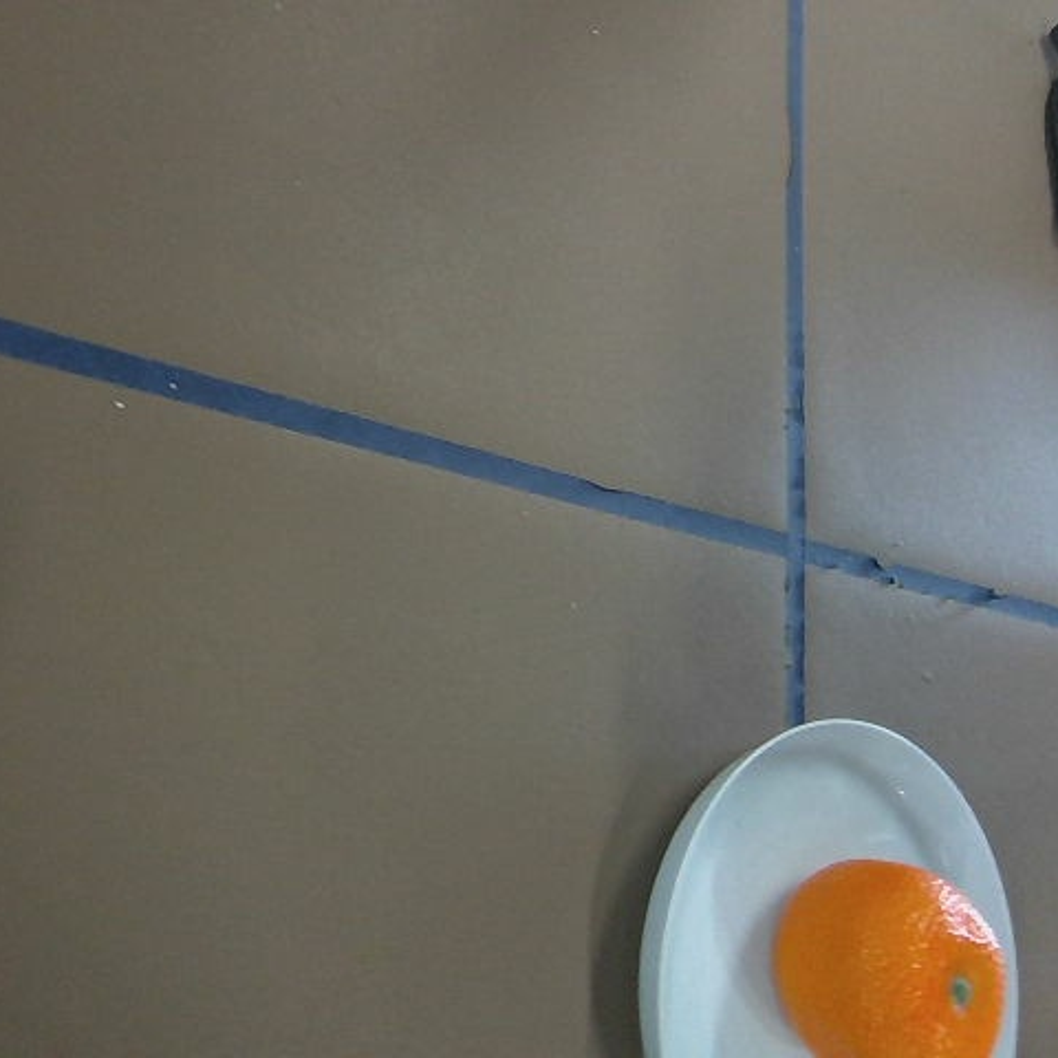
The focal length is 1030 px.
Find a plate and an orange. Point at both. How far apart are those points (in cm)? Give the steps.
Plate: pixel (715, 926), depth ~ 35.7 cm
Orange: pixel (889, 962), depth ~ 33.8 cm
Difference across the image ~ 5.3 cm
Depth difference = 35.7 - 33.8 = 1.9 cm
Distance = sqrt(difference across the image**2 + depth difference**2) = sqrt(5.3**2 + 1.9**2) = 5.6 cm
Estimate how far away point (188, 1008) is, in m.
0.271
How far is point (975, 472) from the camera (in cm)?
47.7
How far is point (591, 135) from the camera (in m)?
0.389
